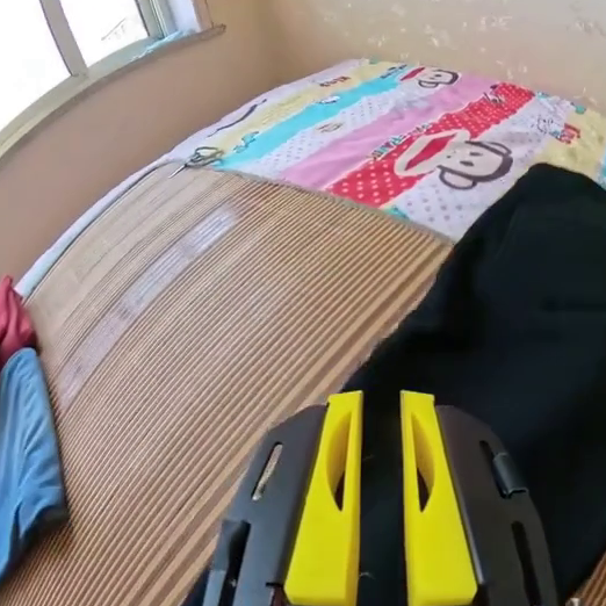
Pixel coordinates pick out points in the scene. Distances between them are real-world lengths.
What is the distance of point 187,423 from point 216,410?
0.097 ft

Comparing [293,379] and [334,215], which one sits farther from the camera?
[334,215]

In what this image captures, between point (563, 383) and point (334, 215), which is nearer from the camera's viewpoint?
point (563, 383)

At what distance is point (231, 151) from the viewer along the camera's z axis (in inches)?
24.27

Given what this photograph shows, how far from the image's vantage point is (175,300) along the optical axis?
1.202 feet

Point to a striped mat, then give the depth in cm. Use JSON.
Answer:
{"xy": [206, 347], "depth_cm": 30.8}

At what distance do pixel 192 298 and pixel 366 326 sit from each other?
19.7 centimetres

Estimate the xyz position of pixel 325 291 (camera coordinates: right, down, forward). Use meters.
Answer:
(0.021, -0.011, 0.312)

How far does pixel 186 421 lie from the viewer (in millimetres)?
263

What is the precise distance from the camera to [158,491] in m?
0.23

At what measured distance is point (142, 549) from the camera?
200 mm

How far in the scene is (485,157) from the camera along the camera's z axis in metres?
0.42

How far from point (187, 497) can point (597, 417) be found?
0.31 metres

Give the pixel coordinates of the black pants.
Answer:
(531, 347)

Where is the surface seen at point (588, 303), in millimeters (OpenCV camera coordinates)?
(217, -16, 193)

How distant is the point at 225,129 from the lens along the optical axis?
0.73 m

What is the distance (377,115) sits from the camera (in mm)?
579

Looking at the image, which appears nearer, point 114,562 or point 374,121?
point 114,562

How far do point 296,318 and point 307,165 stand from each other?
298mm
